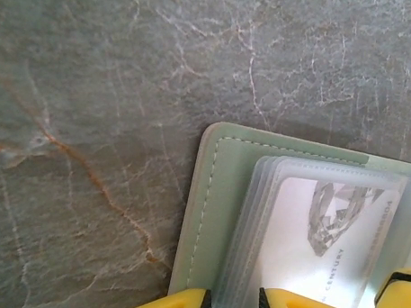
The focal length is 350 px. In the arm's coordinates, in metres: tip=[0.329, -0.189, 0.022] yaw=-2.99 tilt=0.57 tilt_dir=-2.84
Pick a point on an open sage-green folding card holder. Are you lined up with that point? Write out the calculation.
Open sage-green folding card holder: pixel (208, 218)
Where the gripper would land: (234, 304)
Offset right in the image ≈ -0.003 m
Offset up in the image ≈ 0.025 m
Image right, in the arm's axes = (cos(yaw), sin(yaw)) = (cos(-2.99), sin(-2.99)) = (-0.989, -0.151)
Image up, in the arm's axes = (-sin(yaw), cos(yaw)) = (0.151, -0.989)
Move = offset right × image right + offset up × image up = -0.003 × (-0.989, -0.151) + 0.025 × (0.151, -0.989) = (0.007, -0.024) m
New position = tip + move = (0.329, -0.189) + (0.007, -0.024) = (0.336, -0.213) m
Distance to move = √(0.007² + (-0.024)²) = 0.025 m
Lined up (within 0.02 m)? 0.025 ≥ 0.02, so no
